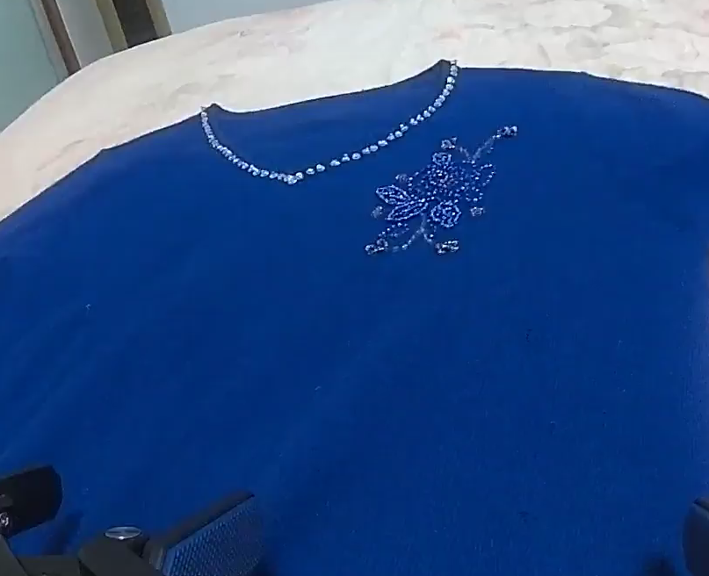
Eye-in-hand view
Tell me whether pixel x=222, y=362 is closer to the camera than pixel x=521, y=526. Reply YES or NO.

NO.

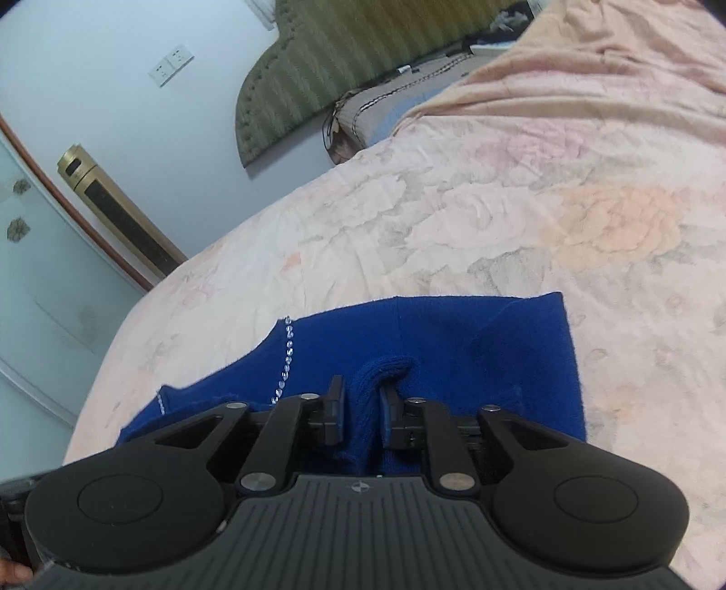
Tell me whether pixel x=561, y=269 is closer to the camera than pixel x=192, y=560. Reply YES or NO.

NO.

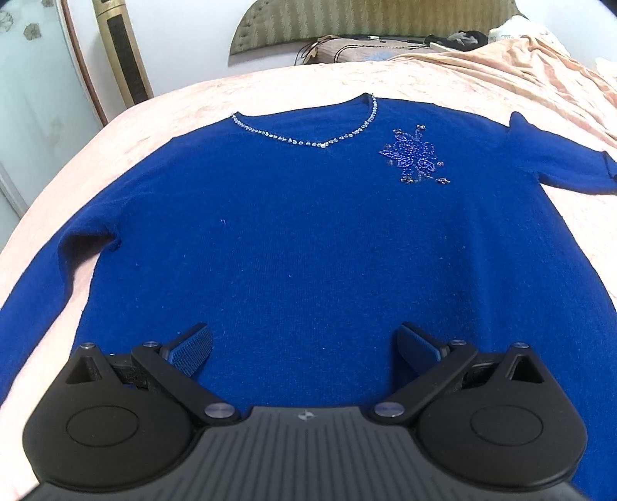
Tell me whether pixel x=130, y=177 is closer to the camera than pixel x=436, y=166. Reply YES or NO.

NO.

